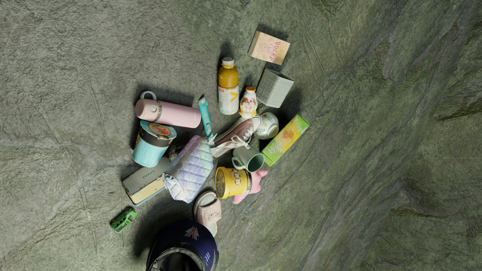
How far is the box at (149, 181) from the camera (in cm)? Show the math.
Edges: (125, 192), (171, 162)
Real size across the line of sight ≈ 17.2 cm
Size in pixels = √((171 − 125)² + (192 − 162)²) = 55 px
Focal length ≈ 350 px
Distance = focal length × real size ÷ size in pixels = 350 × 17.2 ÷ 55 = 109.5 cm
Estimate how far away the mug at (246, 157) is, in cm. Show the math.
Edges: (231, 159), (264, 159)
Real size across the line of sight ≈ 12.6 cm
Size in pixels = 264 − 231 = 33 px
Distance = focal length × real size ÷ size in pixels = 350 × 12.6 ÷ 33 = 133.6 cm
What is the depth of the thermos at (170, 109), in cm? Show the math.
Edges: (136, 101), (198, 125)
Real size across the line of sight ≈ 19.9 cm
Size in pixels = √((198 − 136)² + (125 − 101)²) = 66 px
Distance = focal length × real size ÷ size in pixels = 350 × 19.9 ÷ 66 = 105.5 cm
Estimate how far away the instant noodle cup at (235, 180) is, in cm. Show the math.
Edges: (214, 182), (252, 182)
Real size across the line of sight ≈ 14.1 cm
Size in pixels = 252 − 214 = 38 px
Distance = focal length × real size ÷ size in pixels = 350 × 14.1 ÷ 38 = 129.9 cm
